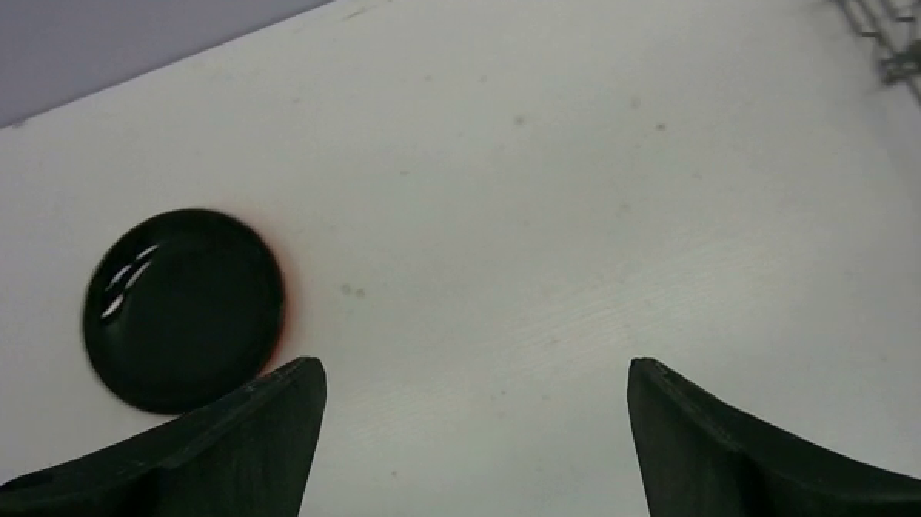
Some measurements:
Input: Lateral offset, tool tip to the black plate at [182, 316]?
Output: Left 22.0 cm
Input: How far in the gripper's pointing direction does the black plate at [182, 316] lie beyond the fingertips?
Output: About 18.4 cm
